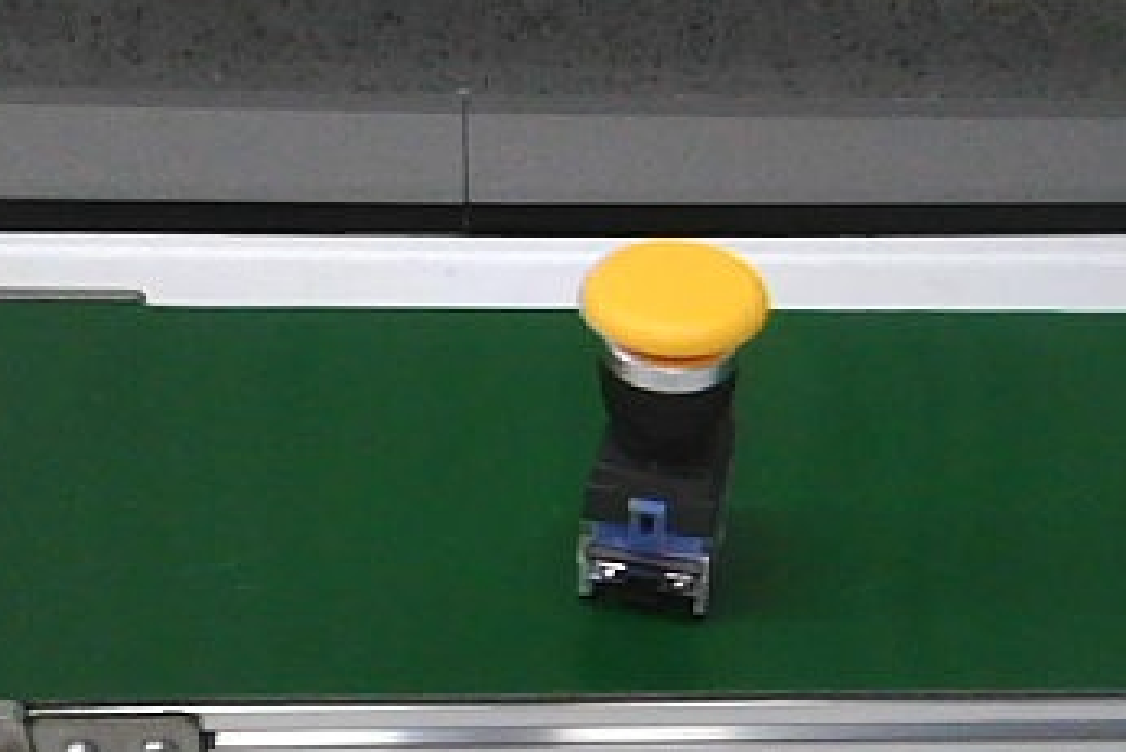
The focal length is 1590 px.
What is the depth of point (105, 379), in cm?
41.4
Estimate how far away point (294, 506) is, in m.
0.380
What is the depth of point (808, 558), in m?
0.374
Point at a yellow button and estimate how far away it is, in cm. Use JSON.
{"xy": [678, 301], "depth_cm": 31.8}
